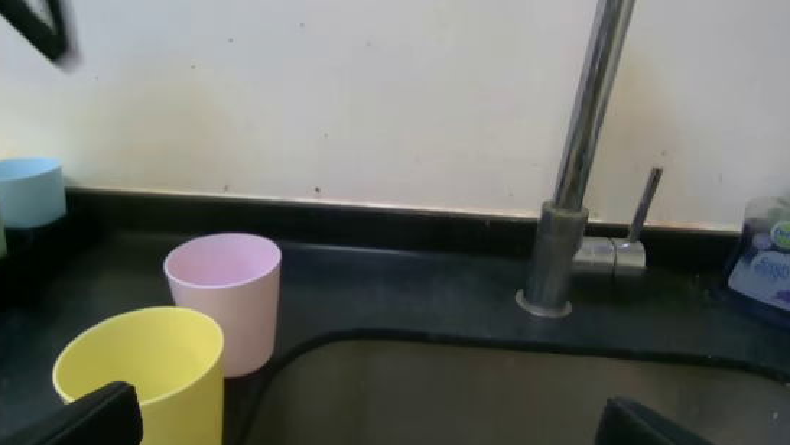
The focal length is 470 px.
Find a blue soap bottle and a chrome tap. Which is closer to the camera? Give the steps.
Blue soap bottle: at (784, 263), depth ≈ 40.1 cm
Chrome tap: at (581, 148), depth ≈ 35.5 cm
Depths: 35.5 < 40.1
Closer to the camera: chrome tap
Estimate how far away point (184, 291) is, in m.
0.29
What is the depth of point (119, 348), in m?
0.25
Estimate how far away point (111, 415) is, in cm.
8.6
